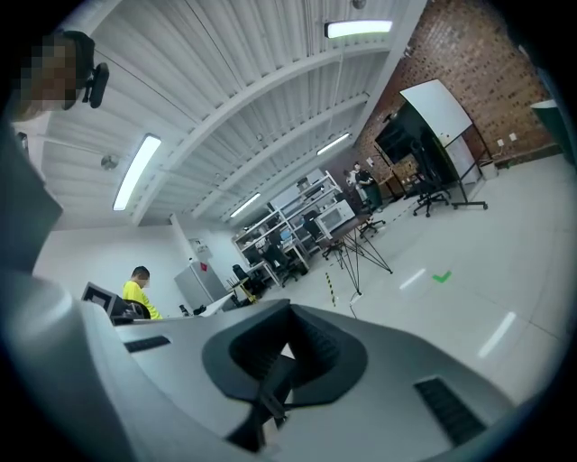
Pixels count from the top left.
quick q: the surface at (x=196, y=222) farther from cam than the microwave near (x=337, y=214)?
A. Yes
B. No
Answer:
A
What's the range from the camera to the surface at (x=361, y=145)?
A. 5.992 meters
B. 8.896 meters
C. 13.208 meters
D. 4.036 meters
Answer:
D
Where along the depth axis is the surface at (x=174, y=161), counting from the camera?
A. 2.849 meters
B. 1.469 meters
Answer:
B
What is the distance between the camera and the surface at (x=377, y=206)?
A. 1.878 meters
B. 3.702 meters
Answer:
B
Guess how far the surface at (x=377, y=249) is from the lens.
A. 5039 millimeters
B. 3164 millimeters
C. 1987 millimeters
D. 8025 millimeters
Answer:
C
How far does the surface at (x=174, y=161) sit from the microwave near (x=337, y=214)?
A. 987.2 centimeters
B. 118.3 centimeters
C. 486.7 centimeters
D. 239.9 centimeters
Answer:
D
